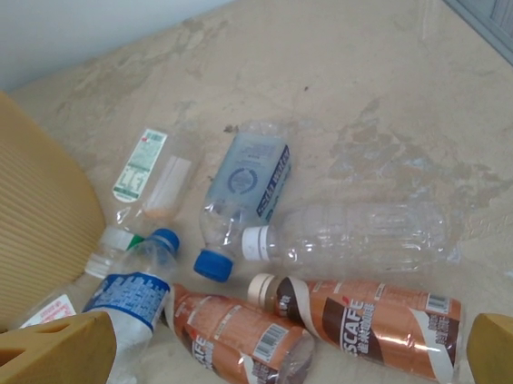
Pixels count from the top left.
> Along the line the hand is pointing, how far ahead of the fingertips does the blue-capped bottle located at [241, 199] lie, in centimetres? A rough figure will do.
22 centimetres
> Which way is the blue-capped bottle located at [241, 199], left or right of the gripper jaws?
left
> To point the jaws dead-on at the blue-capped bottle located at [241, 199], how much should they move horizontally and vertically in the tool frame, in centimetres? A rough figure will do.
left 5 centimetres and down 7 centimetres
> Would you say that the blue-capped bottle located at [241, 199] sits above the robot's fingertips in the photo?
yes
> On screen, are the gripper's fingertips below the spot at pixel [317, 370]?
no
